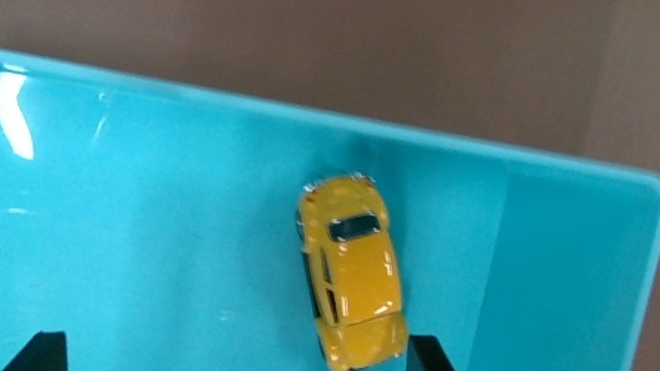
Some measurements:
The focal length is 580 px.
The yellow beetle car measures 1.7 inches across.
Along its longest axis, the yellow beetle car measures 3.6 inches.
